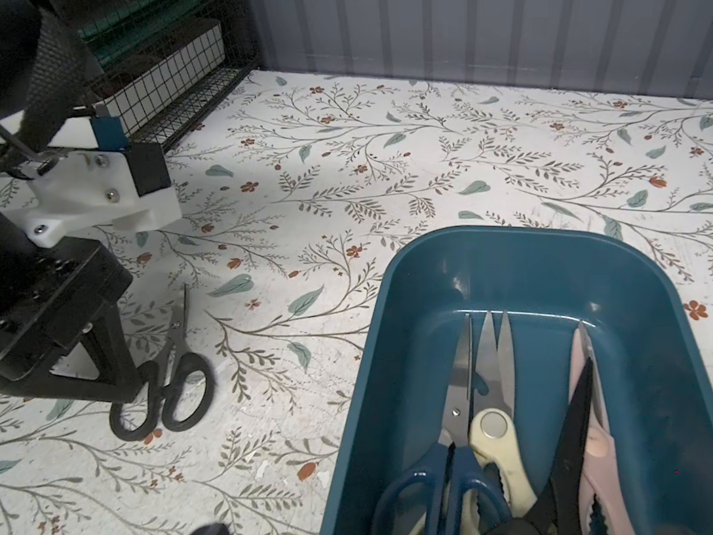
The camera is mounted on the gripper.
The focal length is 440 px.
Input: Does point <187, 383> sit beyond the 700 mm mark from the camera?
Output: No.
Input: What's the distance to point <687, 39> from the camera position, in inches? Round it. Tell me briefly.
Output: Point <687, 39> appears at a camera distance of 18 in.
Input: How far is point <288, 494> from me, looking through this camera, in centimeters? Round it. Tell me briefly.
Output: Looking through the camera, point <288, 494> is about 25 cm away.
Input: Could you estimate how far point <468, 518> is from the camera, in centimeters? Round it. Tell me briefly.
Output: The distance from the camera to point <468, 518> is 21 cm.
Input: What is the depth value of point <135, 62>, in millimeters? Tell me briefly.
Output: The distance between the lens and point <135, 62> is 493 mm.
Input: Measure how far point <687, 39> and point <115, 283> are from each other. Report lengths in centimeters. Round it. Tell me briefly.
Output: Between point <687, 39> and point <115, 283>, the distance is 59 cm.
